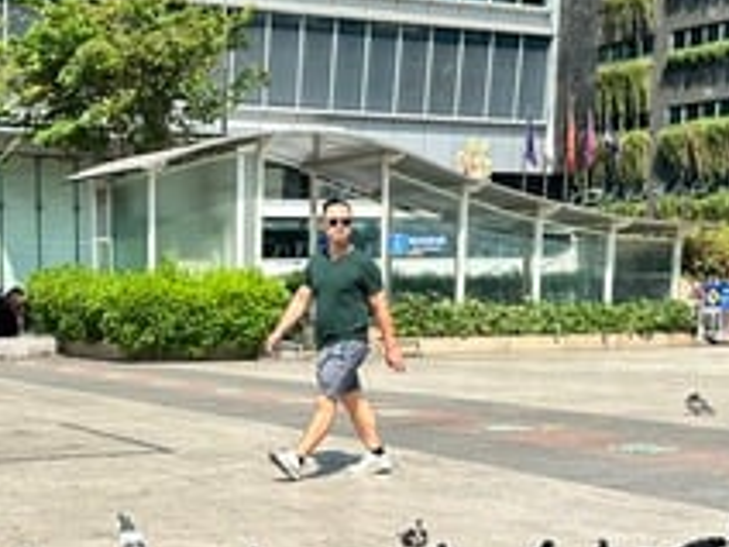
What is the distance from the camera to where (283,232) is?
25324mm

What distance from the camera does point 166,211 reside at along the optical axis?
23460 mm

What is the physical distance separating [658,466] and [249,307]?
1221 centimetres

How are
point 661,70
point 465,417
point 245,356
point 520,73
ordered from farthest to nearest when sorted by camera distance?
point 661,70 > point 520,73 > point 245,356 > point 465,417

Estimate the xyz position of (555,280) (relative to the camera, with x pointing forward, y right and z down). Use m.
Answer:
(28.41, 4.24, 0.18)

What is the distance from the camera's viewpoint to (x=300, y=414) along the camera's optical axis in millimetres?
13735

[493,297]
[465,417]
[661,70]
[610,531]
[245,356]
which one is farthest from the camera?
[661,70]

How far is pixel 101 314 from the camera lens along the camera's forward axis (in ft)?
71.1

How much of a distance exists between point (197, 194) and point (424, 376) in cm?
638

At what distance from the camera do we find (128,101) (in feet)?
89.7

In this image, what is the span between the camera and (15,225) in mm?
32413

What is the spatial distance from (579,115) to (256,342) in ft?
104

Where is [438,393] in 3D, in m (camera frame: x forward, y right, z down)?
(16.83, 0.98, 1.65)

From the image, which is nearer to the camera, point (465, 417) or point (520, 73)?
point (465, 417)

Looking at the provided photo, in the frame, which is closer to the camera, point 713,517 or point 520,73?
point 713,517

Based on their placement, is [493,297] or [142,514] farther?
[493,297]

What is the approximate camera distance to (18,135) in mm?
30823

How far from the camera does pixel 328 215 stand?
9.18m

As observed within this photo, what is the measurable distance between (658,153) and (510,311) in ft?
90.8

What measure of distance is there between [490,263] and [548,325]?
1981mm

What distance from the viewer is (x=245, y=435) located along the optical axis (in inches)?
465

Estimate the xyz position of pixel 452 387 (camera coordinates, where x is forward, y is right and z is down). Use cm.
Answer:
(1800, 124, 166)

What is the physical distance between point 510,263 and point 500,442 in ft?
51.9
